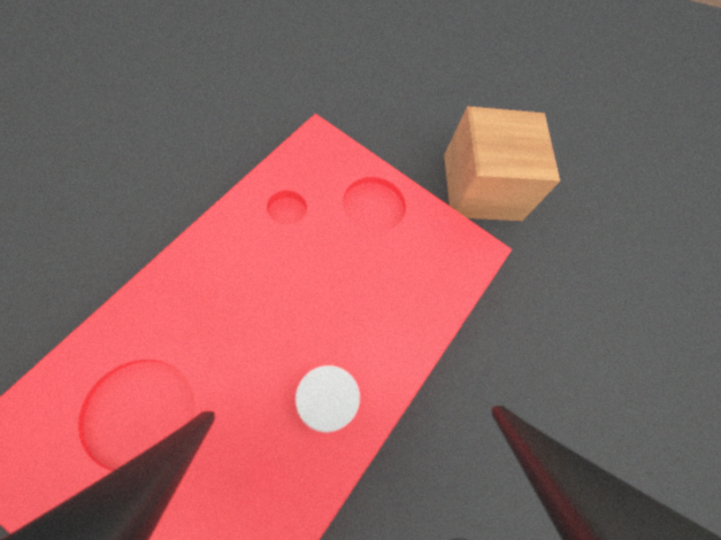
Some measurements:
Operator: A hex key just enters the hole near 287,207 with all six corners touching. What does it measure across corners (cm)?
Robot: 1.9 centimetres
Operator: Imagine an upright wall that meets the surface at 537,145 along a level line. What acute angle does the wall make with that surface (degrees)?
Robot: 90°
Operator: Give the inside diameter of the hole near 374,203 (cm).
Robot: 3.2 centimetres
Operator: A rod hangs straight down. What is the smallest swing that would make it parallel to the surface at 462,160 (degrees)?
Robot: 0°
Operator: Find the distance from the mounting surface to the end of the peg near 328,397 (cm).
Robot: 1.0 centimetres
